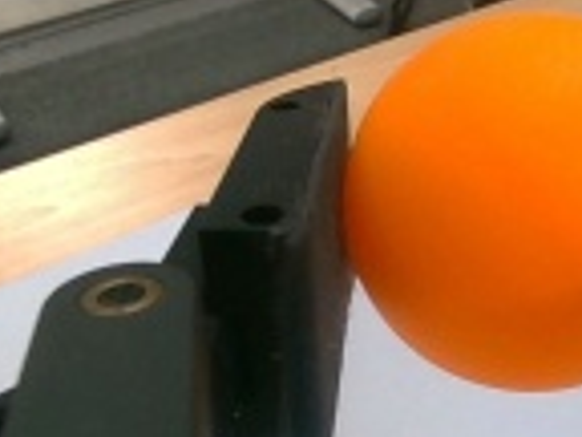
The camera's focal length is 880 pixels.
<question>How far does the camera sit from pixel (244, 62) in m? Digits only.</question>
<answer>1.83</answer>
<question>What's the distance to pixel (147, 34) from the camera position in m? Digits only.</question>
<answer>1.92</answer>
<question>Tell me how far into the scene pixel (127, 394) sits, measured from the camera. Answer in m. Digits only.</question>
<answer>0.07</answer>
<question>So how far is pixel (99, 18) from pixel (10, 123) in m? Digits only.</question>
<answer>0.39</answer>
<question>Estimate depth: pixel (66, 212). Answer in m. Digits only.</question>
<answer>0.47</answer>
<question>If you measured straight from pixel (127, 394) to pixel (147, 34) with a ruler, what would you get in m? Digits only.</question>
<answer>1.91</answer>
<question>What distance is pixel (515, 228) from the camera at in m? Digits only.</question>
<answer>0.09</answer>
